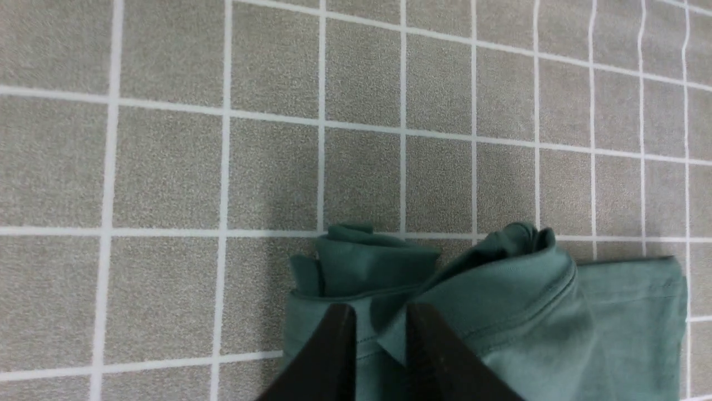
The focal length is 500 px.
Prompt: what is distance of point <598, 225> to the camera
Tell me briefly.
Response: In camera coordinates, point <598, 225> has a depth of 305 millimetres.

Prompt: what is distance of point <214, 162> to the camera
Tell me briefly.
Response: In camera coordinates, point <214, 162> has a depth of 213 millimetres.

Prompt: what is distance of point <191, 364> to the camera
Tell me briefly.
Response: In camera coordinates, point <191, 364> has a depth of 201 millimetres.

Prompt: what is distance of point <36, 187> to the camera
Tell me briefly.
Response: In camera coordinates, point <36, 187> has a depth of 185 millimetres.

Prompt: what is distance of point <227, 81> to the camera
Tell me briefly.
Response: In camera coordinates, point <227, 81> has a depth of 219 millimetres.

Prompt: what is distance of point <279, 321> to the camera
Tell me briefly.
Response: In camera coordinates, point <279, 321> has a depth of 219 millimetres.

